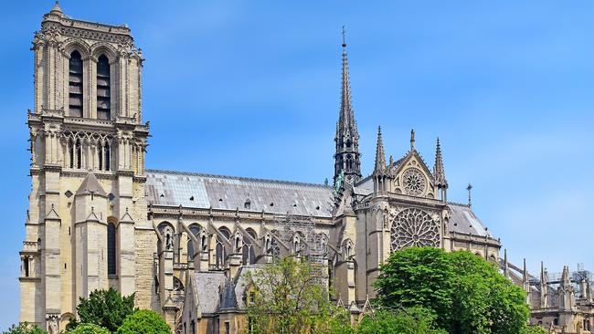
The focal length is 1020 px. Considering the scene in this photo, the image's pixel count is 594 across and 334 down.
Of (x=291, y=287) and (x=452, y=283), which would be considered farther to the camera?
(x=452, y=283)

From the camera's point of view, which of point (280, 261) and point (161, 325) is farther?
point (161, 325)

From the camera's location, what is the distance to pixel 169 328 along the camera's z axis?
7619cm

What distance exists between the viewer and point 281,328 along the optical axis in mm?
60219

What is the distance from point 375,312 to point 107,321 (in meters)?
20.5

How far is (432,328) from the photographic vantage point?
73000 mm

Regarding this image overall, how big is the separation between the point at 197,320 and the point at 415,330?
1508 centimetres

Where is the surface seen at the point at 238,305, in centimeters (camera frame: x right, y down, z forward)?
(-400, 940, 6906)

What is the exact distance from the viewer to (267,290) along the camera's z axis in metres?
64.4

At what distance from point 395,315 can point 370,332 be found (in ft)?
15.2

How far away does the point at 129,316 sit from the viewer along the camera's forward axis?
76.0 m

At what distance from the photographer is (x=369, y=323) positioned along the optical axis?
231 feet

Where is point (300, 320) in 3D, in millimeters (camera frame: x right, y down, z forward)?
(190, 9133, 60312)

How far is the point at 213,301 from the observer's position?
2830 inches

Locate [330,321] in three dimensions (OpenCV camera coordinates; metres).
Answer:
(2.01, 9.32, 61.16)

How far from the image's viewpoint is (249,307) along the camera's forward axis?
212 ft

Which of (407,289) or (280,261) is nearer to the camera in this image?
(280,261)

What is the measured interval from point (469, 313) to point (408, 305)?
4693 millimetres

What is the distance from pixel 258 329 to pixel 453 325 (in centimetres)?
2195

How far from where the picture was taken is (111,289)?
262 feet

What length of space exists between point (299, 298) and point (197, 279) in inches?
558
